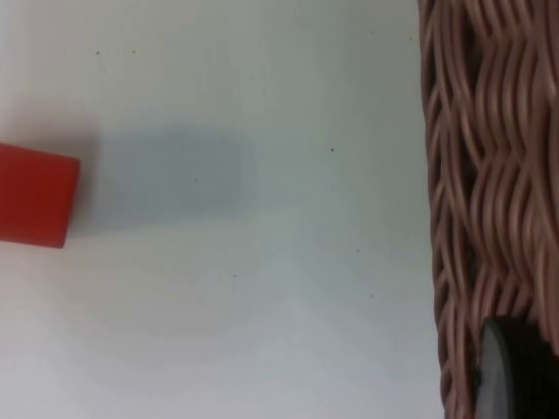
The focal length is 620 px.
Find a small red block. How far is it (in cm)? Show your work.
Position in the image: (27, 192)
Edge pixels: (19, 242), (34, 150)
Size in pixels = sqrt((34 - 19)^2 + (242 - 150)^2) = 93 px
Real size ≈ 3.0 cm
Depth = focal length * real size / size in pixels = 620 * 3.0 / 93 = 20.0 cm
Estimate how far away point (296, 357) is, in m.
0.273
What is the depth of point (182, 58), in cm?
25.0
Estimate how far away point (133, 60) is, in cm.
24.1
